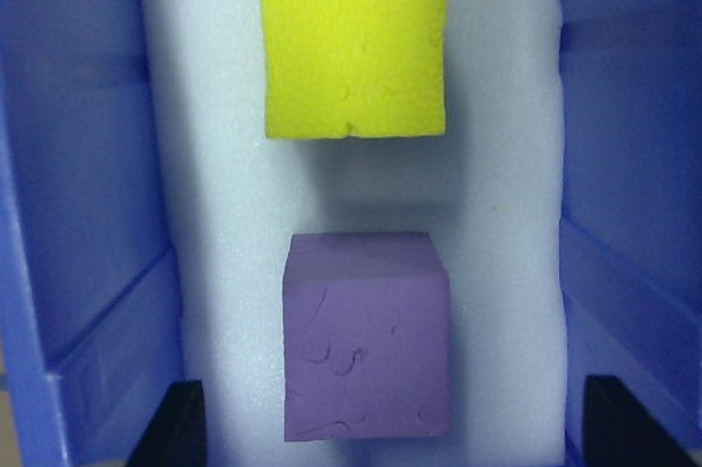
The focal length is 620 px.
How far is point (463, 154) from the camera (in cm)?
26.4
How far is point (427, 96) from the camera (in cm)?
19.8
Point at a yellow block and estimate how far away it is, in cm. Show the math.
Location: (354, 18)
Edges: (266, 45), (442, 41)
Size in the image = √((442 - 266)² + (45 - 41)²) = 176 px
Real size ≈ 5.6 cm
Depth = focal length · real size / size in the image = 620 · 5.6 / 176 = 19.7 cm
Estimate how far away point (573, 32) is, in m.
0.243
